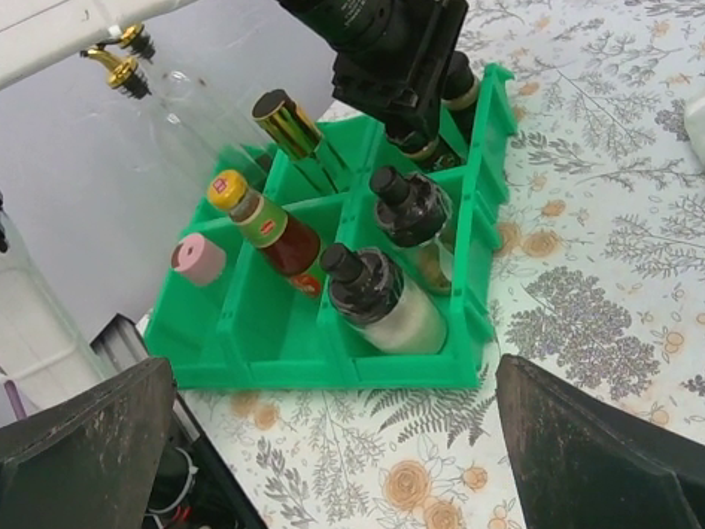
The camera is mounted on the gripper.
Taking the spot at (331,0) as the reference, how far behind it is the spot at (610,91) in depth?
about 8.0 in
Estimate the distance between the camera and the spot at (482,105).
about 21.5 in
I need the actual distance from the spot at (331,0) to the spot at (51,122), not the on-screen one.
about 17.6 in
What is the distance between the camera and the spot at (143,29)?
about 23.8 in
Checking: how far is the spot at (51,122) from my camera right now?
about 26.5 in
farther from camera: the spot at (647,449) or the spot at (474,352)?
the spot at (474,352)
